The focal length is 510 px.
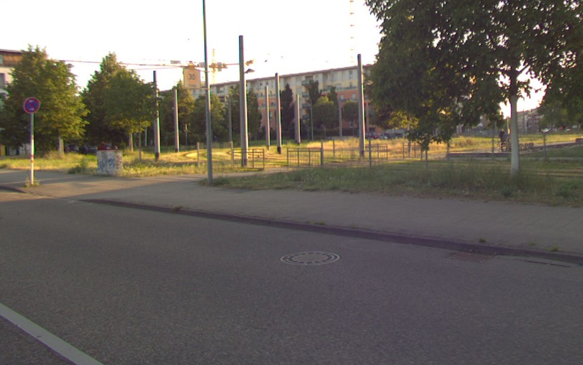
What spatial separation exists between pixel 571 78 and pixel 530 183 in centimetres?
266

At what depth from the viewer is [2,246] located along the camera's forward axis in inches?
340

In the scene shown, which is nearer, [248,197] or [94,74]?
[248,197]

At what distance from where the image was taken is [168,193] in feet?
50.0

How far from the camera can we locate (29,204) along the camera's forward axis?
15.1 m

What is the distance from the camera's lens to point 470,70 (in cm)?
1252

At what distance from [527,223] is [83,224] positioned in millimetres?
8215

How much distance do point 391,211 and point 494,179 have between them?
14.4ft

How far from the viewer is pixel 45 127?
148 ft

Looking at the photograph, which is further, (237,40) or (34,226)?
(237,40)

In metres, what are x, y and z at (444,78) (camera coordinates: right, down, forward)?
(3.95, -2.60, 12.75)

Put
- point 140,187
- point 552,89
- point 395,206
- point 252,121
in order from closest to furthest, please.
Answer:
point 395,206 < point 552,89 < point 140,187 < point 252,121

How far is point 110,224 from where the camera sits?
1056 centimetres

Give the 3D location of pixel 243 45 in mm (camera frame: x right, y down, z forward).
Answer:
(-2264, -6427, 24767)

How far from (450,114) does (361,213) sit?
17.4 feet

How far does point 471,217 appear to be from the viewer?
28.6 feet

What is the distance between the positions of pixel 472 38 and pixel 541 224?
6.15m

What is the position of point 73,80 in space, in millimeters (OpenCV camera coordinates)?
(-18492, -8611, 46081)

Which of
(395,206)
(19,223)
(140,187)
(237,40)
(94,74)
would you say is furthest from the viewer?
(94,74)

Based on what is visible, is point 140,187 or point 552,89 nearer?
point 552,89

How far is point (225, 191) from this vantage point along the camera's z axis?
14830mm

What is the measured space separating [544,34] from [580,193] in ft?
12.4

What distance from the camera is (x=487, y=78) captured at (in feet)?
36.5
